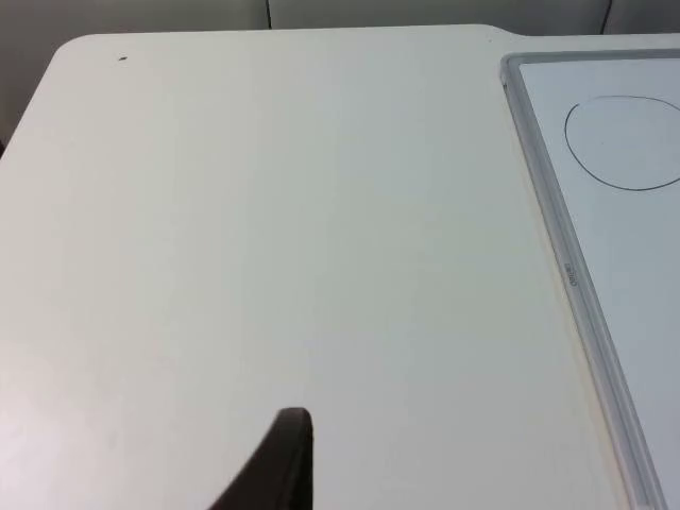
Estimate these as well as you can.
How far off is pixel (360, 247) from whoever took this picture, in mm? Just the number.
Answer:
521
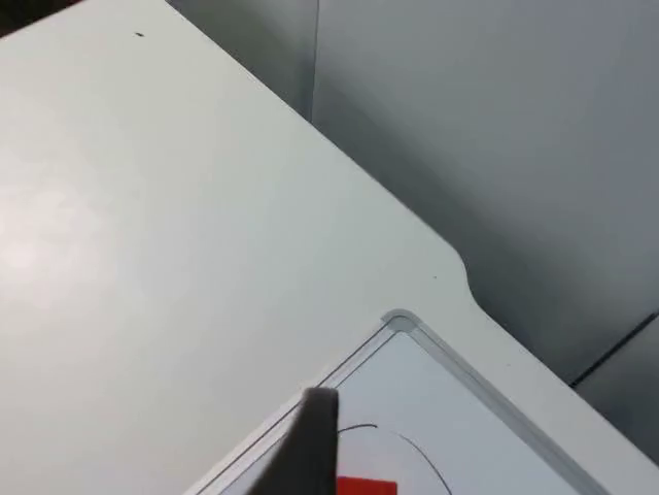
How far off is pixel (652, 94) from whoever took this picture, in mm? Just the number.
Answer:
388
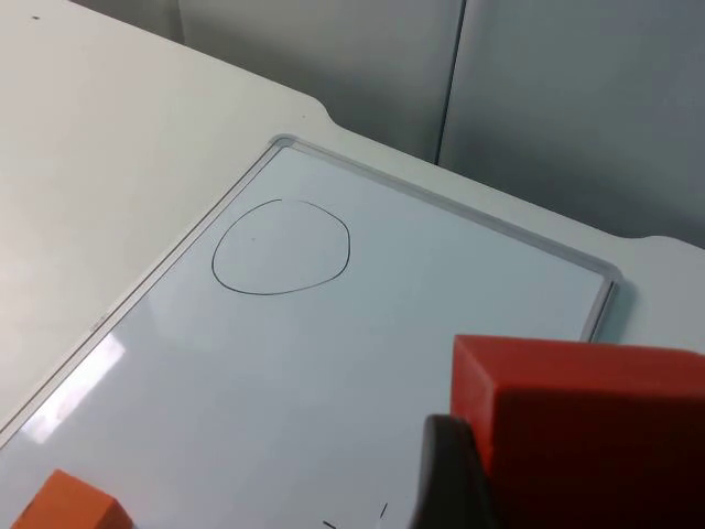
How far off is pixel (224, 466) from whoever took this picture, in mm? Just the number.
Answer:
516
